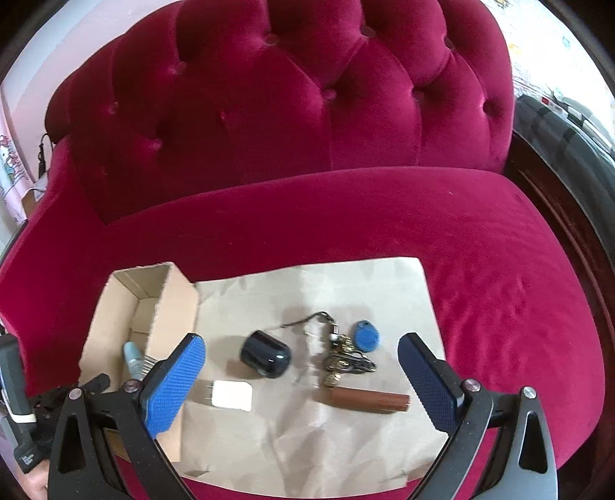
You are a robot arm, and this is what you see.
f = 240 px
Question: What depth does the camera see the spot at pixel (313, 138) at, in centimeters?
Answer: roughly 38.0 centimeters

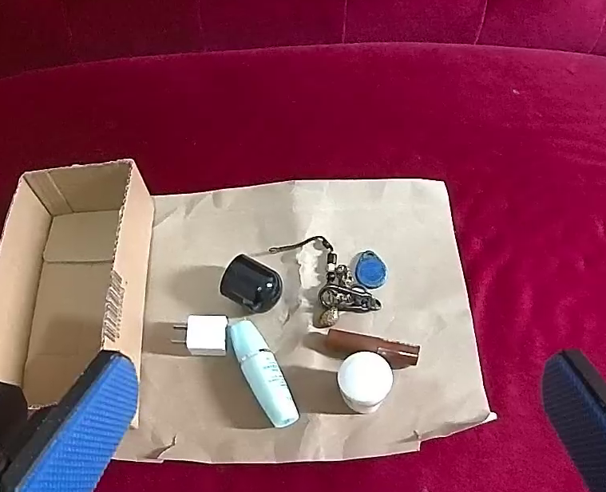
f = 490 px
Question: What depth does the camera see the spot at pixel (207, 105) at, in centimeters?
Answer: roughly 51.2 centimeters

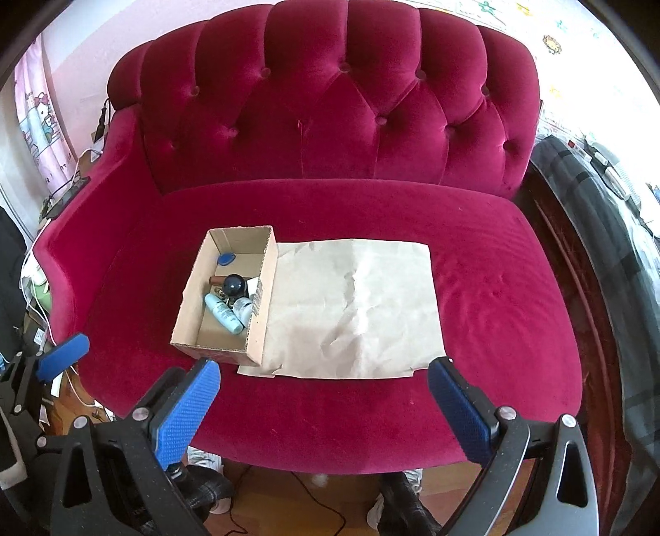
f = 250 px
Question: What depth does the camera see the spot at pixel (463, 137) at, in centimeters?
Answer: roughly 47.9 centimeters

